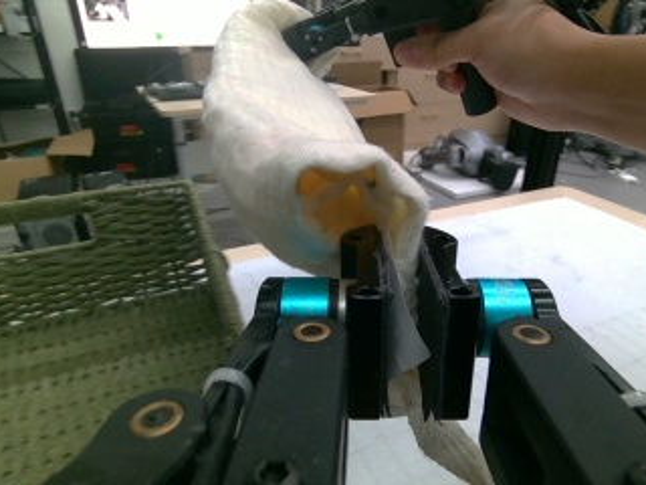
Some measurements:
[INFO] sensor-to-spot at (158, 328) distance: 404 millimeters
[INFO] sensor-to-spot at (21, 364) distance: 366 millimeters
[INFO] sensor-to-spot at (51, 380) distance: 350 millimeters
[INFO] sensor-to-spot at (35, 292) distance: 404 millimeters
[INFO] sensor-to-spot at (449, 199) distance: 2450 millimeters
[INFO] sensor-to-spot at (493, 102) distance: 302 millimeters
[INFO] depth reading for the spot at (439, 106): 3094 millimeters
